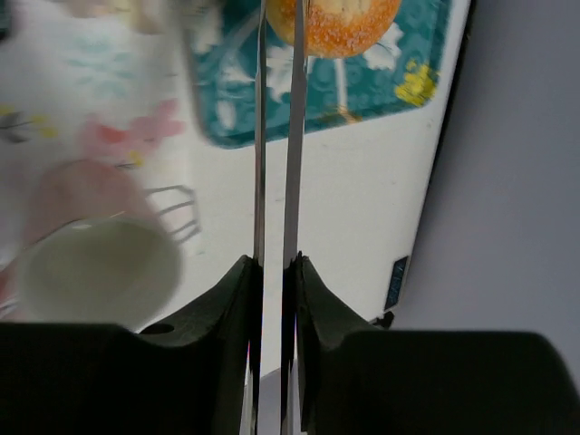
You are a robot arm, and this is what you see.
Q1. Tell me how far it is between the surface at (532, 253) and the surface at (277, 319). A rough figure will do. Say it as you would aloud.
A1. Three hundred twelve millimetres.

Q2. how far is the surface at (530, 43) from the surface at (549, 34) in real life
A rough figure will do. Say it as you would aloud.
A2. Eighteen millimetres.

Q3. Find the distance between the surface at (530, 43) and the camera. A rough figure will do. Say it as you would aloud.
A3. Three hundred fifty-three millimetres.

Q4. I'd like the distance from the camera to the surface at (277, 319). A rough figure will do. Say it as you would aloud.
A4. Four hundred sixty-one millimetres.

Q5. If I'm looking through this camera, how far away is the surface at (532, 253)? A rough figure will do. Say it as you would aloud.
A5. Four hundred millimetres.

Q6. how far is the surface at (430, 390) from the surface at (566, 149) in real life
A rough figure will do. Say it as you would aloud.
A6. Four hundred twenty millimetres.

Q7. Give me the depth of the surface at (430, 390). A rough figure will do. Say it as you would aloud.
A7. Thirty millimetres.

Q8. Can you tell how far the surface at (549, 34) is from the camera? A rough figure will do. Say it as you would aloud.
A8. Three hundred thirty-seven millimetres.

